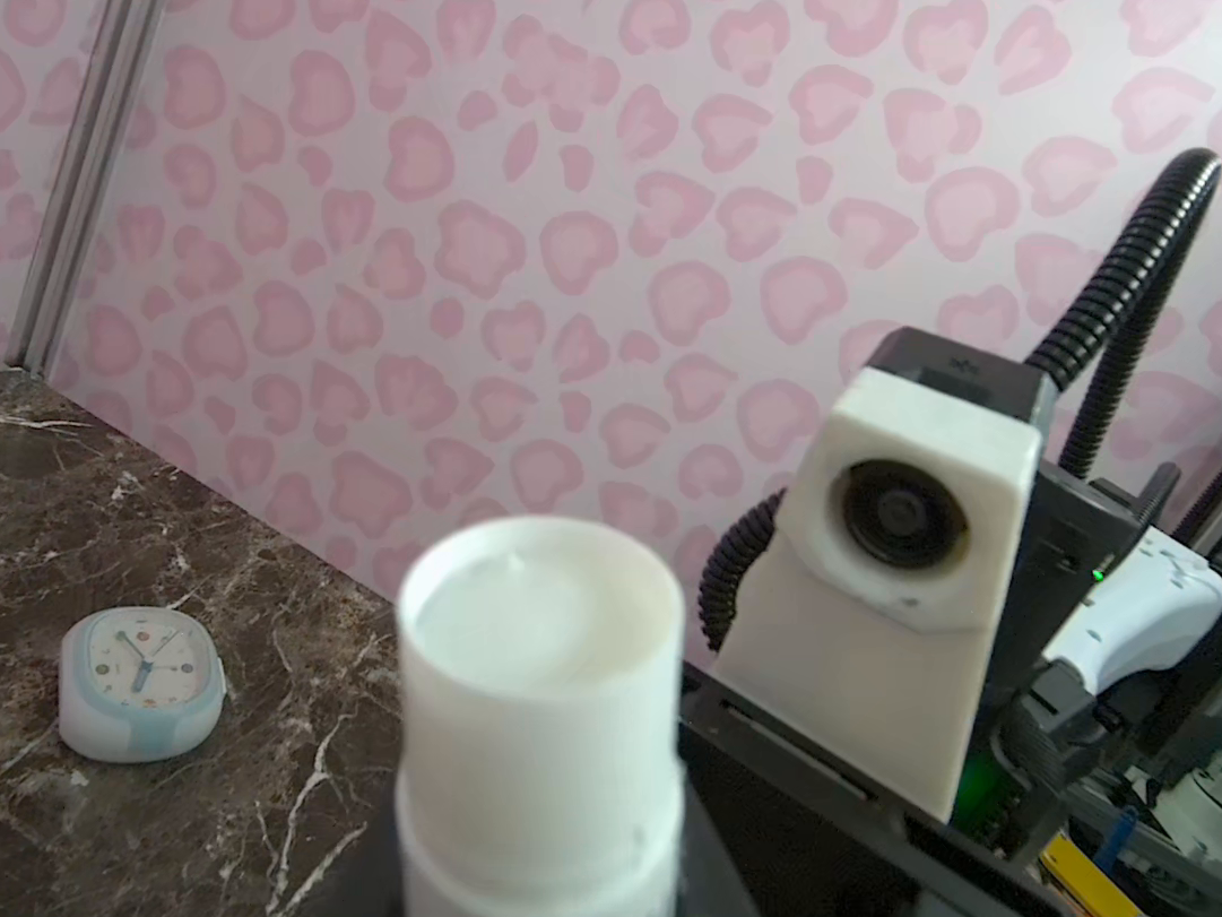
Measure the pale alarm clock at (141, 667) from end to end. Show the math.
Real size ≈ 9.7 cm
Edge pixels: (141, 607), (141, 761)
Size in the image = 761 - 607 = 154 px
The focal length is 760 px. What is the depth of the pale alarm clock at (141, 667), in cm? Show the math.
Depth = focal length · real size / size in the image = 760 · 9.7 / 154 = 47.9 cm
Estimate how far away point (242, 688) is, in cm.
55.4
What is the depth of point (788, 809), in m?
0.134
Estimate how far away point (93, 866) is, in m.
0.410
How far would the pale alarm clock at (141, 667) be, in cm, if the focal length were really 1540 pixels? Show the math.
Depth = focal length · real size / size in the image = 1540 · 9.7 / 154 = 97.0 cm
